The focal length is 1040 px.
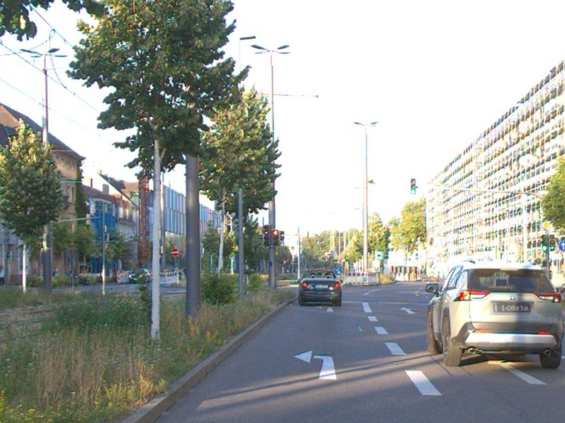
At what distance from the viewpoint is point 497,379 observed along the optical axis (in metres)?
14.6

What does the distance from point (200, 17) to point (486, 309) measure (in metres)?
6.90

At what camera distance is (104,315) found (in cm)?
1921

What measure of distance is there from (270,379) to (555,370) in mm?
4830

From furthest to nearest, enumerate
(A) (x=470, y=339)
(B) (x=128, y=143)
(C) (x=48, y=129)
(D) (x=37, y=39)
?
(C) (x=48, y=129) → (B) (x=128, y=143) → (A) (x=470, y=339) → (D) (x=37, y=39)

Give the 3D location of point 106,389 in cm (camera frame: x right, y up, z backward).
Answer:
(-191, -185, -1130)

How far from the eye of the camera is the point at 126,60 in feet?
60.0

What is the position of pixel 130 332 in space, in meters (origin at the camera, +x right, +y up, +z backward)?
(-2.48, -1.90, -17.07)

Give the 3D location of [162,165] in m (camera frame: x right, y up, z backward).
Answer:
(-2.15, 0.79, -18.91)

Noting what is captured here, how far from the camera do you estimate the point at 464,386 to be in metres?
13.8

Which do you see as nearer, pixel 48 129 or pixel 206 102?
pixel 206 102

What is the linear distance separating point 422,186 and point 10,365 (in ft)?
141

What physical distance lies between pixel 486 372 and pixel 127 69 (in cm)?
799

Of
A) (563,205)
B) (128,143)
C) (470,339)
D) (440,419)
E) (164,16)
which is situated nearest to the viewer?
(440,419)

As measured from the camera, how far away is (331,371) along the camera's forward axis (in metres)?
15.4

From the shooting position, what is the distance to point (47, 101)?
55.6m

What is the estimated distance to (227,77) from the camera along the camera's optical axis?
62.7ft

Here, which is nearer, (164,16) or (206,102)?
(164,16)

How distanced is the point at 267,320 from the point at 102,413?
19.0 metres

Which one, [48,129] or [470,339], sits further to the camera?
[48,129]

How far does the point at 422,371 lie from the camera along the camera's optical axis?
51.1 feet

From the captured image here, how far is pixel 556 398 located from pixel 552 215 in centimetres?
3560

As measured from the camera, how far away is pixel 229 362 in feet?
54.8
